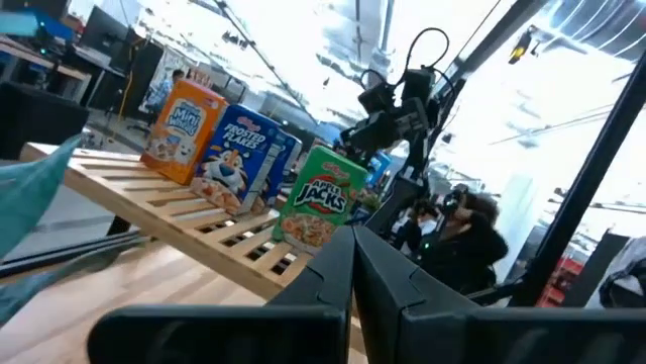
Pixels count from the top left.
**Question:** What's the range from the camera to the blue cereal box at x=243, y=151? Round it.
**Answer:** roughly 16 inches

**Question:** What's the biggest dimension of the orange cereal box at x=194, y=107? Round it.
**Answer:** roughly 5 inches

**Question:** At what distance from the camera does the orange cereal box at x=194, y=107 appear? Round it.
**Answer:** roughly 16 inches

